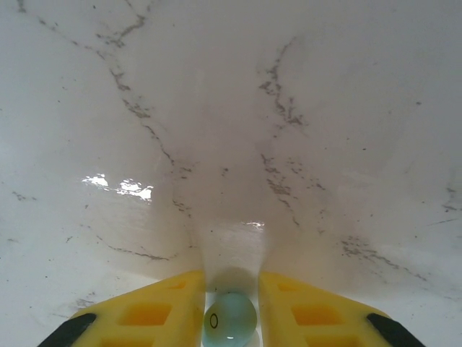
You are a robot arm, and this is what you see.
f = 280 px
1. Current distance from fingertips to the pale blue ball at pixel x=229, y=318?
About 1.3 centimeters
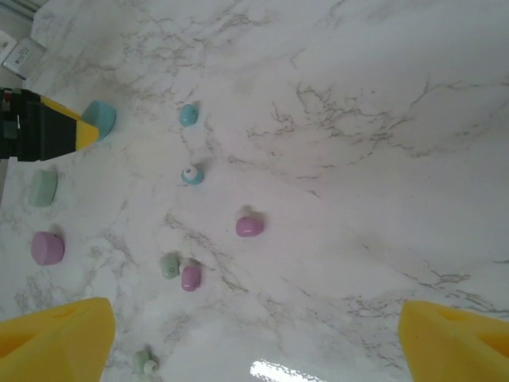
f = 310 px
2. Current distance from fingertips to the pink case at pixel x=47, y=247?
About 44.3 centimeters
